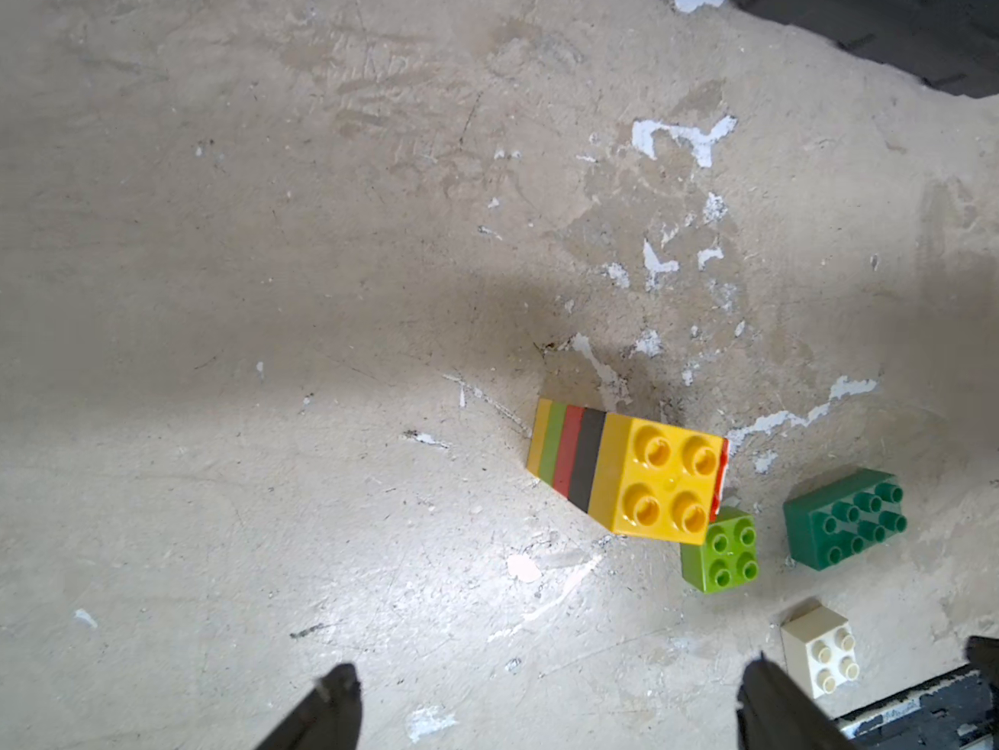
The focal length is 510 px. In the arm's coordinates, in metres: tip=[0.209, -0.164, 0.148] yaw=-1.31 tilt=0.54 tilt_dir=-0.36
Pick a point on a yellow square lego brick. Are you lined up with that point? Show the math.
Yellow square lego brick: pixel (655, 476)
Spot straight below the gripper: (457, 515)
Error right in the picture ≈ 0.045 m
Error up in the picture ≈ 0.028 m
Picture right, in the arm's axes = (cos(yaw), sin(yaw)) = (cos(-1.31), sin(-1.31)) = (0.258, -0.966)
Picture up, in the arm's axes = (-sin(yaw), cos(yaw)) = (0.966, 0.258)
Move = error right · picture right + error up · picture up = 0.045 · (0.258, -0.966) + 0.028 · (0.966, 0.258) = (0.039, -0.036) m
Target = tip + move = (0.209, -0.164) + (0.039, -0.036) = (0.248, -0.200) m
Length of the move = √(0.039² + (-0.036)²) = 0.053 m
Lined up (within 0.02 m)? 0.053 ≥ 0.02, so no
